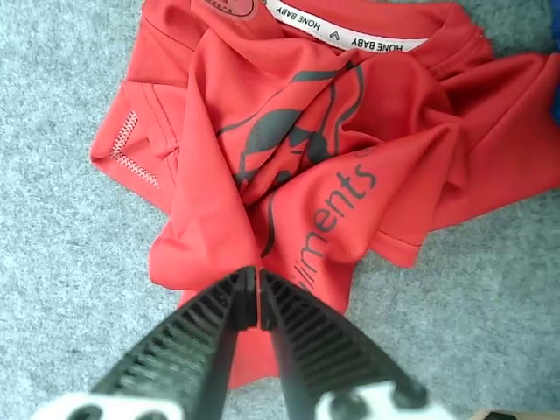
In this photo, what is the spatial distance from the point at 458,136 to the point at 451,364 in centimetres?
13.7

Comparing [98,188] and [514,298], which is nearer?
[514,298]

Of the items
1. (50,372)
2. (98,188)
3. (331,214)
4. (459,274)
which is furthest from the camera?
(50,372)

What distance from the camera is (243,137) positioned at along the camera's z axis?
19.2cm

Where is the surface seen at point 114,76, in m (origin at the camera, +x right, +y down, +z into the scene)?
(-0.099, -0.081, 0.240)

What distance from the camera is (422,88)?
187 mm

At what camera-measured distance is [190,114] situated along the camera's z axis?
19.6cm

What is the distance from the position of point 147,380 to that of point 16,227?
0.245 metres

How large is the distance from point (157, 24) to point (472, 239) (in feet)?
0.672

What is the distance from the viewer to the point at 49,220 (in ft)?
0.877

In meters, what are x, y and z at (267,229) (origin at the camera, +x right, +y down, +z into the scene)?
(-0.006, 0.010, 0.215)

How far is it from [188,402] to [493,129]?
16.7 centimetres

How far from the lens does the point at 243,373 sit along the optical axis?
23.9 cm

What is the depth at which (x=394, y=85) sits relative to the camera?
0.191m

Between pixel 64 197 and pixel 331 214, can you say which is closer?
pixel 331 214

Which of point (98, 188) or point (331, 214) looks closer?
point (331, 214)

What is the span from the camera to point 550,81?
0.174 m

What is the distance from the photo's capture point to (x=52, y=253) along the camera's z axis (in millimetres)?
271

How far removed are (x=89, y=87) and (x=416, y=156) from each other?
198 millimetres

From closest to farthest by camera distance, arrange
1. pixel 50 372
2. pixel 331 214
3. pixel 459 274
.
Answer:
pixel 331 214
pixel 459 274
pixel 50 372

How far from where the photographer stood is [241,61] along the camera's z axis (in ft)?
0.643

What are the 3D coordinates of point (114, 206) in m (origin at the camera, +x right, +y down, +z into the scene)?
(-0.107, -0.003, 0.257)

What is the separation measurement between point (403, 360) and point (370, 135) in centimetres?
13.6
